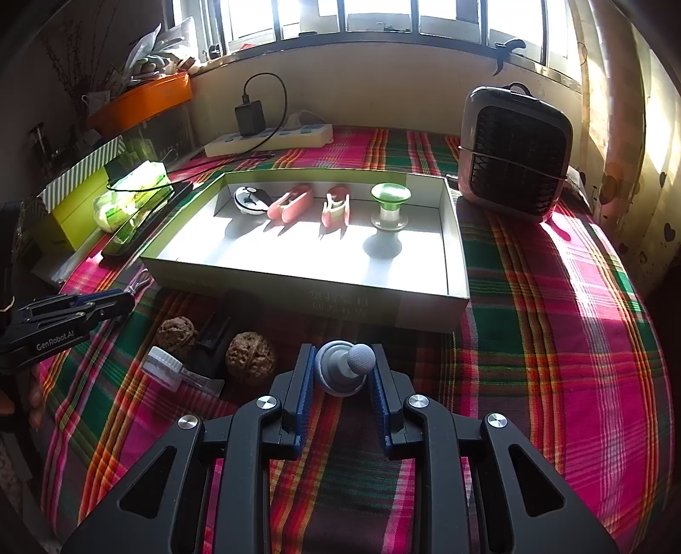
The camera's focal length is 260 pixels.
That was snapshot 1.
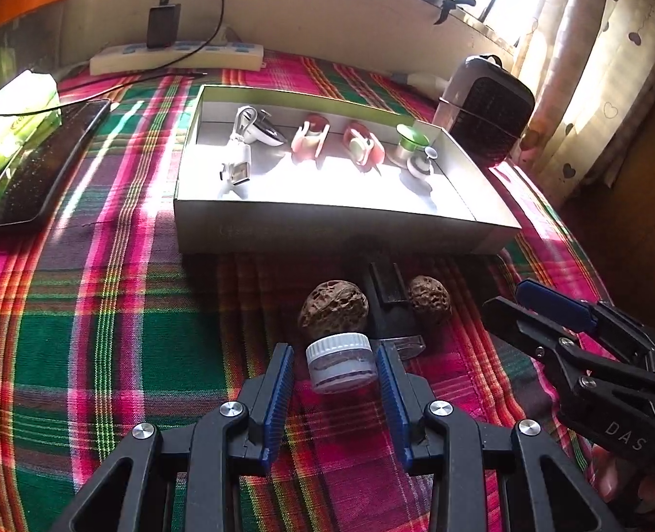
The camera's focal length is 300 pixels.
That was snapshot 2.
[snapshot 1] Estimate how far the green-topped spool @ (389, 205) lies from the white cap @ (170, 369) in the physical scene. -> 203 millimetres
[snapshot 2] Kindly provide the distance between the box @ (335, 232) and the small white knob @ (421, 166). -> 142 millimetres
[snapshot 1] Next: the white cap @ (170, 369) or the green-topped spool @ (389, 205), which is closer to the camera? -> the white cap
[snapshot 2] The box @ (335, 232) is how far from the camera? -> 156 millimetres
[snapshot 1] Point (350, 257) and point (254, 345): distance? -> 104 millimetres
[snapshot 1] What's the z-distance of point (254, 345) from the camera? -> 132 millimetres
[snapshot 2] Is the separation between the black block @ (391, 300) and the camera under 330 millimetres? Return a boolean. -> true
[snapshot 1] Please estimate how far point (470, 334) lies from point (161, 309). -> 235 millimetres
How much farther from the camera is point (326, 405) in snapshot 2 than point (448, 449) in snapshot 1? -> 65 millimetres
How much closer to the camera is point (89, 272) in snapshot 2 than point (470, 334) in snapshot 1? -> 31 millimetres
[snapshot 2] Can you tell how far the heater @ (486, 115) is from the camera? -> 285 millimetres
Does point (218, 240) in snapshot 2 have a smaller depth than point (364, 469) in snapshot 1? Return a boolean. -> false
